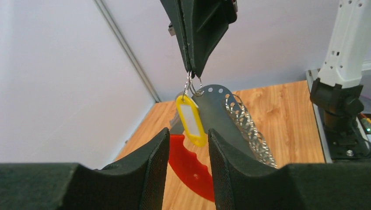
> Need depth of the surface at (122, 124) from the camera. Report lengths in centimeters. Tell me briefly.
In this image, the depth of the surface at (122, 124) is roughly 86.1 centimeters.
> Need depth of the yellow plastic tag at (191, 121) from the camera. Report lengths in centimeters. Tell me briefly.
In this image, the depth of the yellow plastic tag at (191, 121) is roughly 16.6 centimeters.
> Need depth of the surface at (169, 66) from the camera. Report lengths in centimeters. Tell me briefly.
In this image, the depth of the surface at (169, 66) is roughly 91.7 centimeters.
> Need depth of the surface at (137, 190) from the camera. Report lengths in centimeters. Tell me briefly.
In this image, the depth of the surface at (137, 190) is roughly 6.2 centimeters.
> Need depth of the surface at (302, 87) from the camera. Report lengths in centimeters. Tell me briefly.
In this image, the depth of the surface at (302, 87) is roughly 66.2 centimeters.
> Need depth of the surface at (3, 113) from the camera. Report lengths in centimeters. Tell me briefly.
In this image, the depth of the surface at (3, 113) is roughly 51.2 centimeters.
